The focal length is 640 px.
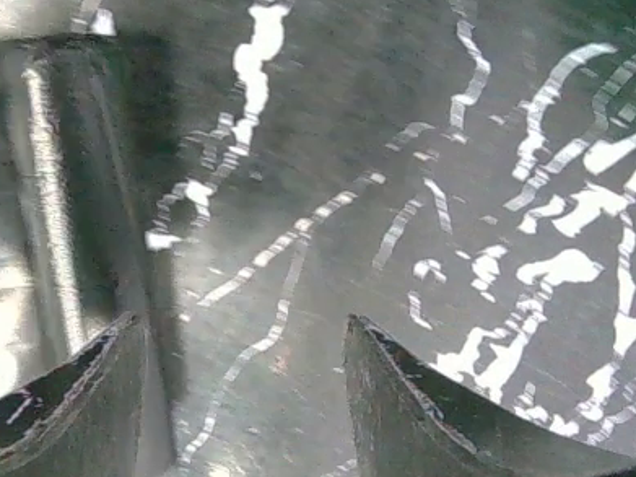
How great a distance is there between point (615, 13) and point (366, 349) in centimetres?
11.4

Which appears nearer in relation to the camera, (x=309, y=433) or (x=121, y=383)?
(x=121, y=383)

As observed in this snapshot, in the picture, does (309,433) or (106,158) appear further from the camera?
(309,433)

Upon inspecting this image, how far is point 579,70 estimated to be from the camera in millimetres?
176

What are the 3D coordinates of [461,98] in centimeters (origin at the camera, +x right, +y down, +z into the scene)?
(3.8, -3.7, 17.4)

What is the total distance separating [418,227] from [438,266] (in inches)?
0.58

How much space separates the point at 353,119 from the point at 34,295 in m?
0.102

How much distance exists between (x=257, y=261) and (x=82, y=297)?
0.167 feet

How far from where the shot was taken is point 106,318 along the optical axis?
0.179 m

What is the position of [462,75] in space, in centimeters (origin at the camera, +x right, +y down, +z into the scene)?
(3.7, -4.2, 17.1)

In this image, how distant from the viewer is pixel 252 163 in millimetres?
171

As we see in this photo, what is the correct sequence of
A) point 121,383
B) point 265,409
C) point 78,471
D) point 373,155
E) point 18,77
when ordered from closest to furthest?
point 78,471 → point 121,383 → point 18,77 → point 373,155 → point 265,409

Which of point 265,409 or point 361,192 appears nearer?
point 361,192

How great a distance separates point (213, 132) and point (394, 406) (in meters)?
0.094

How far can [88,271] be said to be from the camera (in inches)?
6.79

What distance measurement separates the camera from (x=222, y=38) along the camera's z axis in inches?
6.18

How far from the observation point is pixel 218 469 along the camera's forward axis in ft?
0.697

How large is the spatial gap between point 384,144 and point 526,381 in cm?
9.8

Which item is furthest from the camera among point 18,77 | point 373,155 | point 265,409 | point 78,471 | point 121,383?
point 265,409

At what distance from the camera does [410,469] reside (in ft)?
0.301

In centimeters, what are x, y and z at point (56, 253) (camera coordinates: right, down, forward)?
(-7.2, 0.4, 17.0)

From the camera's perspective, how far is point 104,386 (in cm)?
10.0

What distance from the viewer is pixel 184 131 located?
16.5cm
